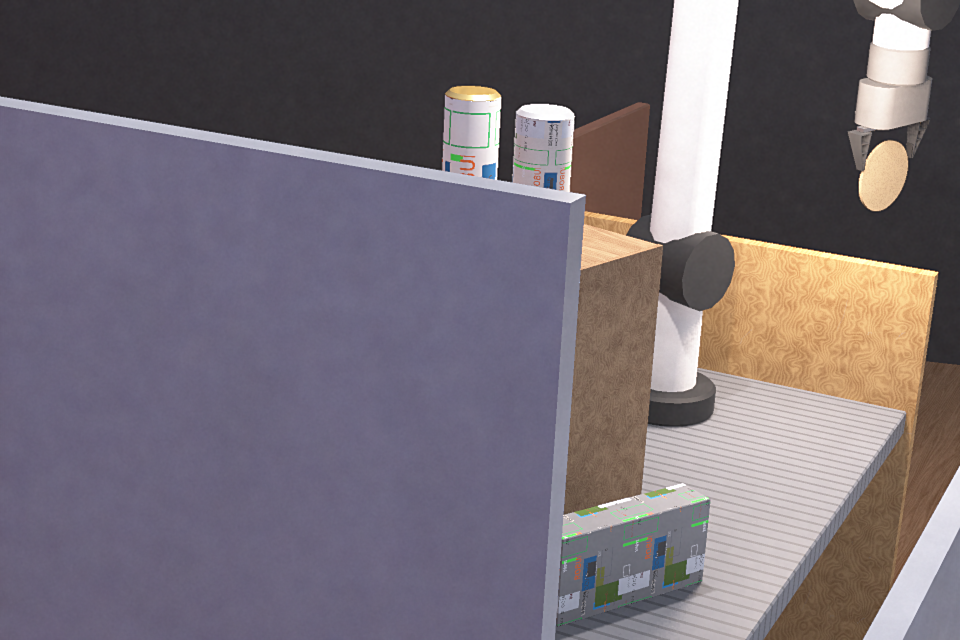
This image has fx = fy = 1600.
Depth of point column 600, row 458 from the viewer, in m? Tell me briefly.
The distance between the lens and point column 600, row 458 is 1.55m.
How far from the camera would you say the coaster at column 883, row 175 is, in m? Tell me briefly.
In this image, the depth of the coaster at column 883, row 175 is roughly 2.09m.
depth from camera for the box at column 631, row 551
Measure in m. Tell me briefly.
The estimated depth of the box at column 631, row 551 from the camera is 1.44m.
